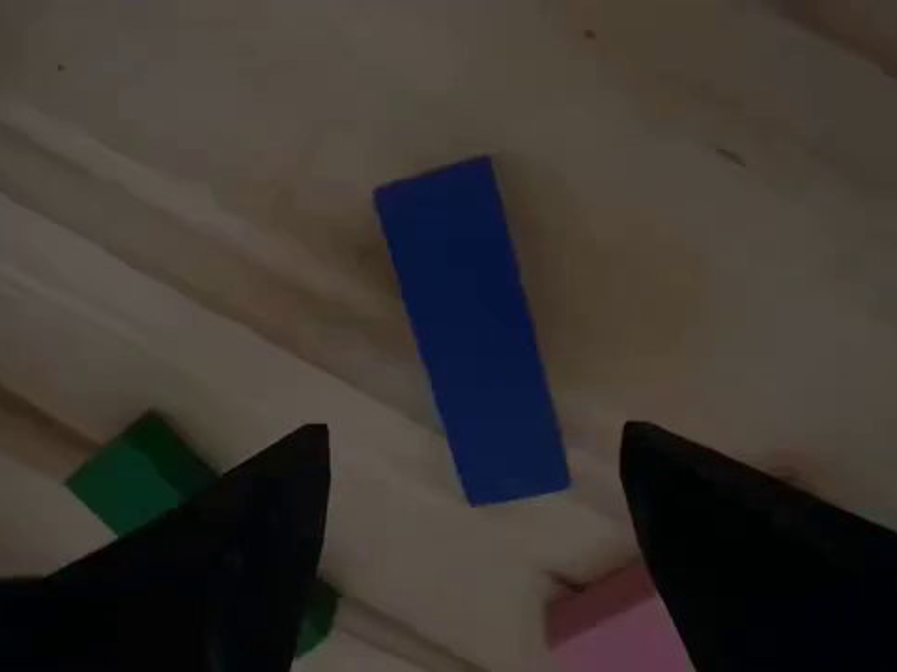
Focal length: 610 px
longest extent of the blue block at (x=440, y=208):
7.2 cm
the blue block at (x=440, y=208) width:
2.3 cm
the green block at (x=144, y=475) range from camera:
14.2 cm
